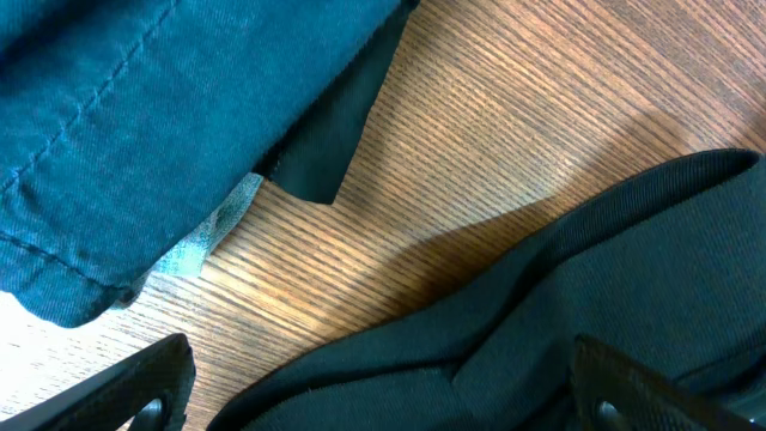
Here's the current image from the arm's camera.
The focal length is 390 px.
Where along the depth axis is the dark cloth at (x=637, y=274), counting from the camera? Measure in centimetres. 13.1
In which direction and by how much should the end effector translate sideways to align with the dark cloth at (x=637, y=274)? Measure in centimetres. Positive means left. -8.7
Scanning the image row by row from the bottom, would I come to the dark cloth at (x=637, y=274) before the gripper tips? no
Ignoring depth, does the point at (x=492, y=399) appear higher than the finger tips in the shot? no
